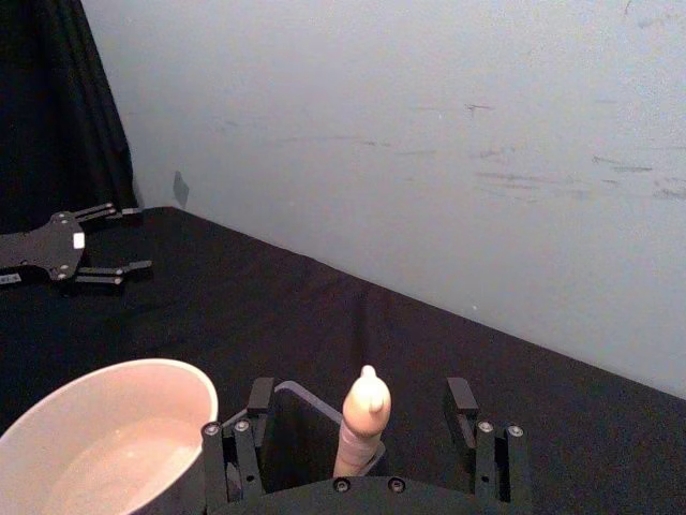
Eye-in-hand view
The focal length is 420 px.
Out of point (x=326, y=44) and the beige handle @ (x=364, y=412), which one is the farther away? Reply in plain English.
Point (x=326, y=44), it's more distant.
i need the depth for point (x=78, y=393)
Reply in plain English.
Somewhere near 29.6 centimeters.
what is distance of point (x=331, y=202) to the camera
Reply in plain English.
I'd say 55.2 centimeters.
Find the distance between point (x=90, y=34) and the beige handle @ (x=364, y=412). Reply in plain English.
Around 98.8 centimeters.
